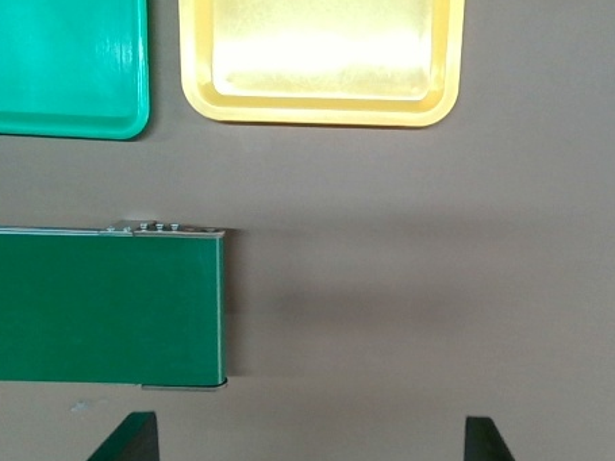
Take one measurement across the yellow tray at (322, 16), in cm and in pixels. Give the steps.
Real span ≈ 26.6 cm
Edge pixels: (180, 18), (462, 18)
Span in the image = 462 − 180 = 282 px
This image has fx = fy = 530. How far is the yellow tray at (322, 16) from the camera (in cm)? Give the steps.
Depth = focal length × real span / span in the image = 530 × 26.6 / 282 = 50.0 cm
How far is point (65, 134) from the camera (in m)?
0.51
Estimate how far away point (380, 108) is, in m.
0.52
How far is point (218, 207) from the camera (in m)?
0.55
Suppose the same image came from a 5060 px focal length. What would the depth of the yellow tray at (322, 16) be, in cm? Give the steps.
Depth = focal length × real span / span in the image = 5060 × 26.6 / 282 = 477.3 cm
